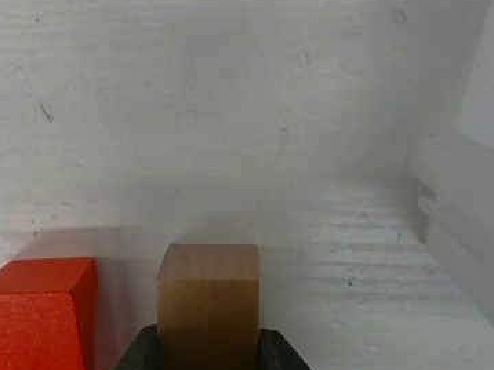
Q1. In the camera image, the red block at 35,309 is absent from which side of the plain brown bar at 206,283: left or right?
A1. Right.

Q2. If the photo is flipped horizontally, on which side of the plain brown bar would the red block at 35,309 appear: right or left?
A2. Right.

